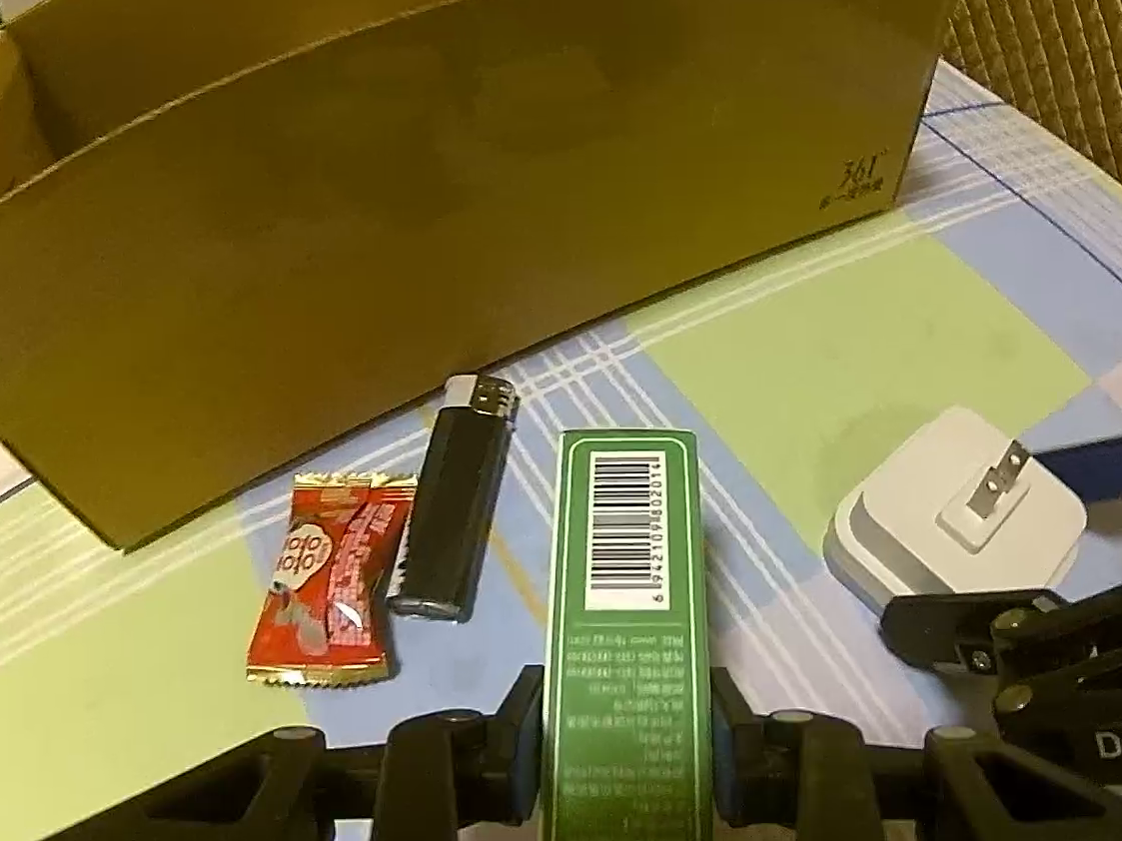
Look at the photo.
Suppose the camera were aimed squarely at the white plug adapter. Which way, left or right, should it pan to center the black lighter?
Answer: left
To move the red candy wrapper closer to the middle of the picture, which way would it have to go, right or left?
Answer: right
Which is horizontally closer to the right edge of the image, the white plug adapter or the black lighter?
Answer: the white plug adapter
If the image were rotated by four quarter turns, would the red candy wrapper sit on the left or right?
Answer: left
